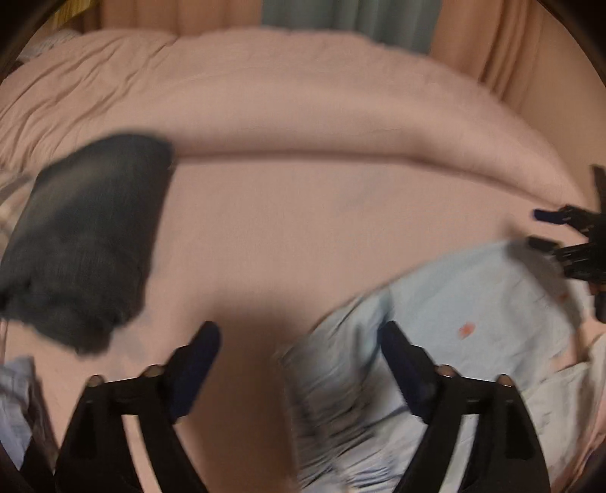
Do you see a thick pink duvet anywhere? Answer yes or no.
Yes.
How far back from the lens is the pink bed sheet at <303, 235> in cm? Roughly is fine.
Around 22 centimeters.
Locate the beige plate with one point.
I can't see the beige plate here.
